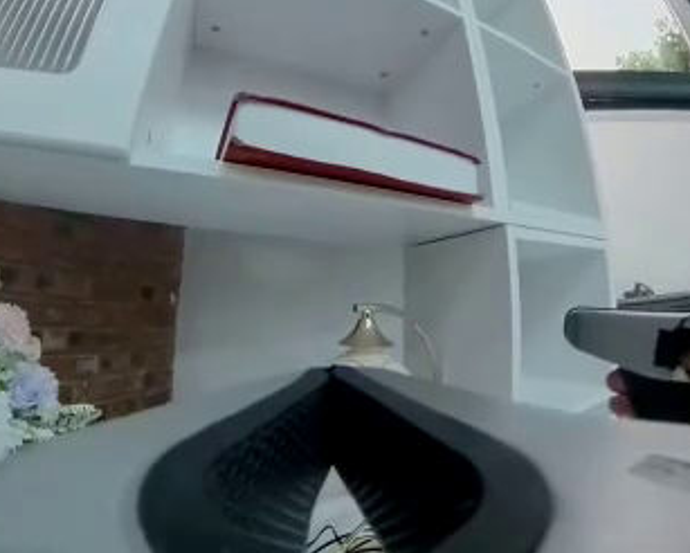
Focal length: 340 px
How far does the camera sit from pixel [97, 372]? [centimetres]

68.4

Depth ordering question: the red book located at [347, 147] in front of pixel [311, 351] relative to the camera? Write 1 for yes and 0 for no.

1

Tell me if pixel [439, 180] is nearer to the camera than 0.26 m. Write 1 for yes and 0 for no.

0

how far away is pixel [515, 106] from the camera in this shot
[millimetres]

644

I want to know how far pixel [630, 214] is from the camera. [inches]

40.5

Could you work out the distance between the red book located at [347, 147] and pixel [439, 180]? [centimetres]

10.7

